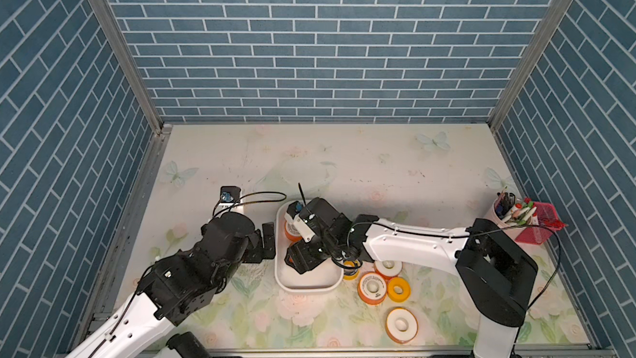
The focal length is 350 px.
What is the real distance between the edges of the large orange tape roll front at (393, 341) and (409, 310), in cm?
7.6
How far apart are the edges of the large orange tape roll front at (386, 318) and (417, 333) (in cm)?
7.4
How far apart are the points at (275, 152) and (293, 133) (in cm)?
10.5
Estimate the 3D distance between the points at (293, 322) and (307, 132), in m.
0.619
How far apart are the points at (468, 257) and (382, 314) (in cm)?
42.9
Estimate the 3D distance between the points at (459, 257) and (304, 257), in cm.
37.0
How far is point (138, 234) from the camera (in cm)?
96.7
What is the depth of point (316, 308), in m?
0.848
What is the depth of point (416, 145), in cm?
119.5
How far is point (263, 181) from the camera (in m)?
1.081
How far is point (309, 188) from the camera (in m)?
1.060
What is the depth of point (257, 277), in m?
0.896
